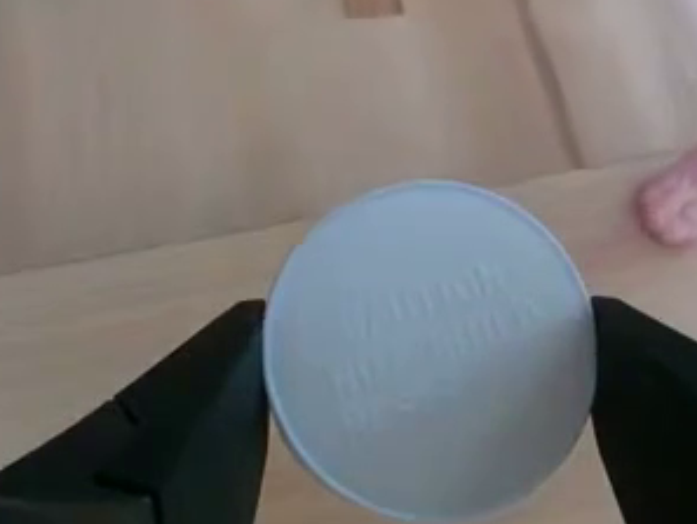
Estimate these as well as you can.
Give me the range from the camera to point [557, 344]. ~102 mm.
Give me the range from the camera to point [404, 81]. ~270 mm.
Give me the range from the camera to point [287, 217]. ~251 mm.
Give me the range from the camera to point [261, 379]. ~95 mm.
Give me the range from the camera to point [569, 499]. ~196 mm.
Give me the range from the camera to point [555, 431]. ~100 mm.
